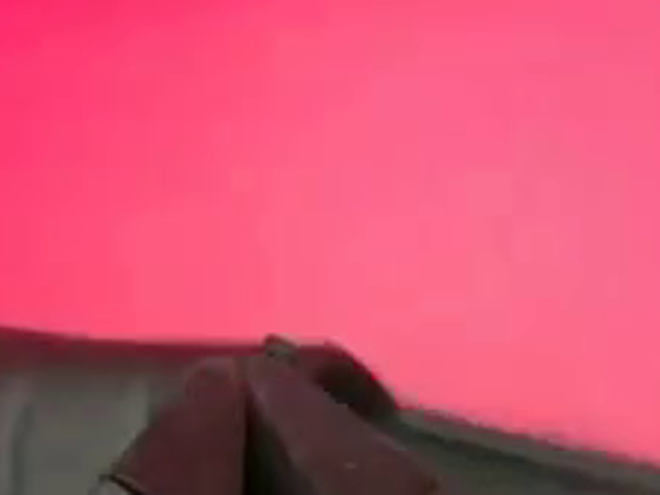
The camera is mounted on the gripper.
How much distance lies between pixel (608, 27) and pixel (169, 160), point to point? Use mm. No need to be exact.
100
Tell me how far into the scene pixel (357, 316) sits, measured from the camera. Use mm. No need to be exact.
209
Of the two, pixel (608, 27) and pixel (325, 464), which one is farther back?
pixel (608, 27)
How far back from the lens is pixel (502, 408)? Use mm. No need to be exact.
202
